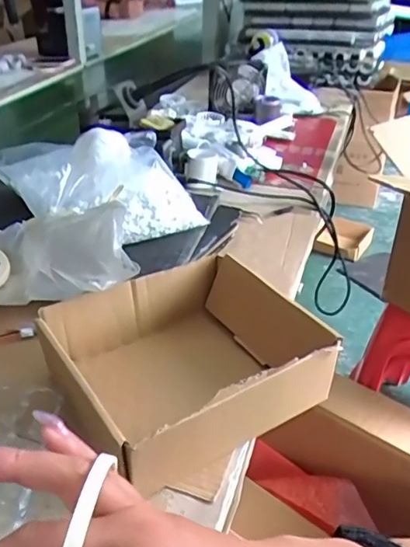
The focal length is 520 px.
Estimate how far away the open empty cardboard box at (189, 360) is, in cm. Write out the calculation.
Endpoints: (86, 440), (317, 318)
Physical size ≈ 23.8 cm
Size in the image = √((317 - 86)² + (440 - 318)²) = 261 px
Distance from the camera = focal length × physical size / size in the image = 520 × 23.8 / 261 = 47.4 cm
